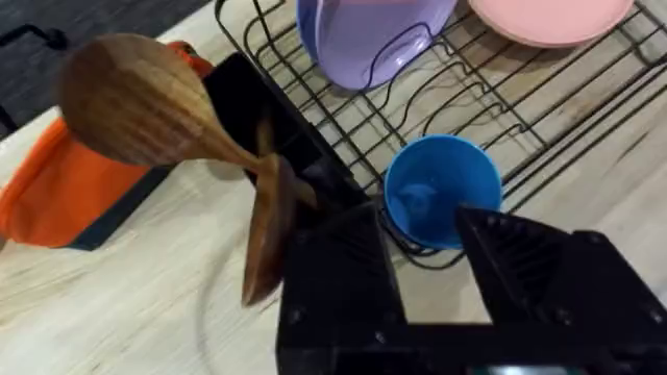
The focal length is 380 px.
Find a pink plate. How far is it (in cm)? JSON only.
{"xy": [552, 20], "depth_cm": 39.9}
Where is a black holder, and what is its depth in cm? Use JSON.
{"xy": [272, 116], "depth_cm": 31.1}
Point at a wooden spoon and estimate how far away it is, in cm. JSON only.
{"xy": [147, 104], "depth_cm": 21.8}
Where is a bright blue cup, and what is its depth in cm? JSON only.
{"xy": [443, 188], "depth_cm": 32.6}
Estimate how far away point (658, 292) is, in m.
0.369
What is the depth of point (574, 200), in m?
0.387
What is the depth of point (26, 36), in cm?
145.9
